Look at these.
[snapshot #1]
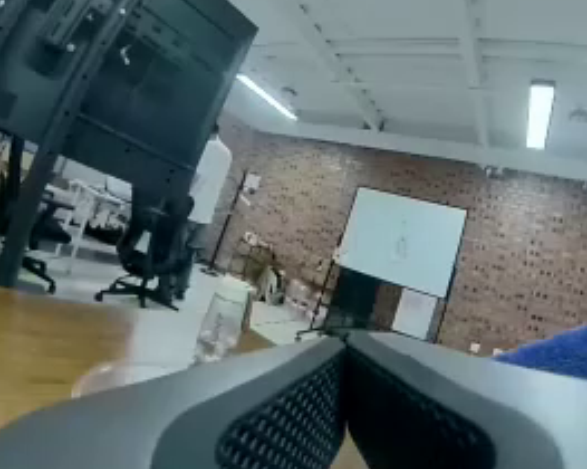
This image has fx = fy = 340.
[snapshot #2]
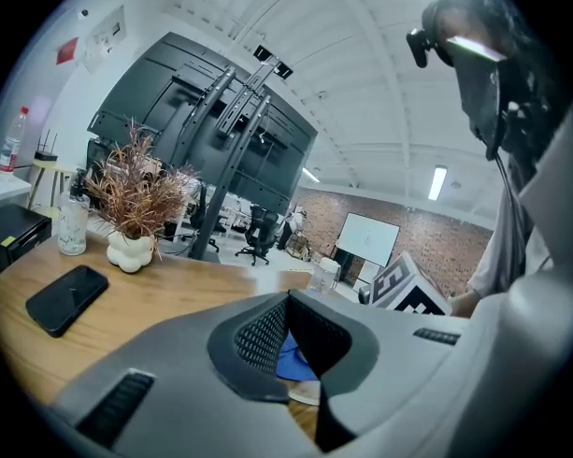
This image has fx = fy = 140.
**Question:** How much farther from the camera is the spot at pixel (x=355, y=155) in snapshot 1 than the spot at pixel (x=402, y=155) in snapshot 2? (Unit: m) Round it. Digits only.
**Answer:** 2.3

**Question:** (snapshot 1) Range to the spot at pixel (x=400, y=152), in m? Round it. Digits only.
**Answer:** 4.0

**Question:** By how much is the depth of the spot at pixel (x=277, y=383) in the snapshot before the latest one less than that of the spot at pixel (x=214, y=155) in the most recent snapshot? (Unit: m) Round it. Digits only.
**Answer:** 0.5

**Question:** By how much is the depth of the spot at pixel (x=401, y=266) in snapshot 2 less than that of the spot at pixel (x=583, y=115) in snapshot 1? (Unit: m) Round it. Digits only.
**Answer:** 1.8

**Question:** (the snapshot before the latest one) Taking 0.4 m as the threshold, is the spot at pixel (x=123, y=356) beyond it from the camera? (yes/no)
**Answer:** yes

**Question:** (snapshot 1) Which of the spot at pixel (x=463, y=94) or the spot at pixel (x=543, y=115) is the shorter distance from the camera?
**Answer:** spot at pixel (x=543, y=115)

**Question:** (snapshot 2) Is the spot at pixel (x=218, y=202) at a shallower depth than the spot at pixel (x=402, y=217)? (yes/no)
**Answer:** yes

